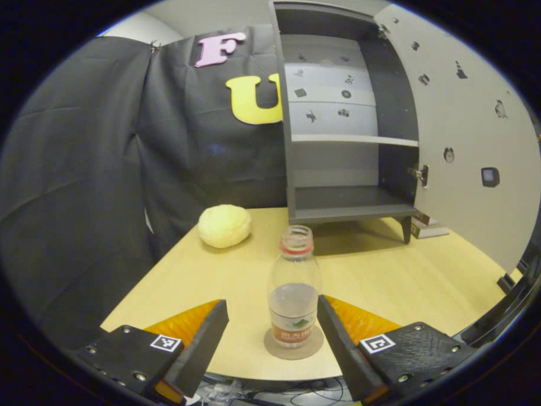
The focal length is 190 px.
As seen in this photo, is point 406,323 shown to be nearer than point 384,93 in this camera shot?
Yes

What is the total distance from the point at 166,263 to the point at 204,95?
0.820 m

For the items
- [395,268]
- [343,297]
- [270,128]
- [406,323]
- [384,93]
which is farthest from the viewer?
[270,128]

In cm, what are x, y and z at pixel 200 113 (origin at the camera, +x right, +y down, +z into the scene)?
(-32.2, -47.0, 74.2)

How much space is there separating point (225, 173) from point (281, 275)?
0.715 m

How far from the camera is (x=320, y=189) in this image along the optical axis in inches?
24.72

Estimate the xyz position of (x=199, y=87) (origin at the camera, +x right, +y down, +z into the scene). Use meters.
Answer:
(-0.349, -0.646, 0.718)

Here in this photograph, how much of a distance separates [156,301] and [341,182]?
2.315ft

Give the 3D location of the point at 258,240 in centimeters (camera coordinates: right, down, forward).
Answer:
(-3.7, 13.5, 58.1)

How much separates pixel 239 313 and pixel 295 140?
411 millimetres

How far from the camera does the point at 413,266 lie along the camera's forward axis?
360 mm

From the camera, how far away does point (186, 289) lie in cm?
36.1

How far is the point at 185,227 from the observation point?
2.972ft

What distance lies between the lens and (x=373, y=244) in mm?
495

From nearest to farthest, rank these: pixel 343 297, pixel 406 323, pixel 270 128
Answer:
pixel 406 323, pixel 343 297, pixel 270 128

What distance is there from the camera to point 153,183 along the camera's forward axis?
0.818m

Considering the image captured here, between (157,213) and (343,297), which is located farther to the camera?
(157,213)

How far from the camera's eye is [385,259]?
0.416 m

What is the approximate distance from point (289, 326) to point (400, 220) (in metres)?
0.465

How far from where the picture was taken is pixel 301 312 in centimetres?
16.3

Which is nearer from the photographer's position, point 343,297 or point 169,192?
point 343,297

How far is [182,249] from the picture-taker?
541 mm

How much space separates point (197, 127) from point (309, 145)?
1.683ft
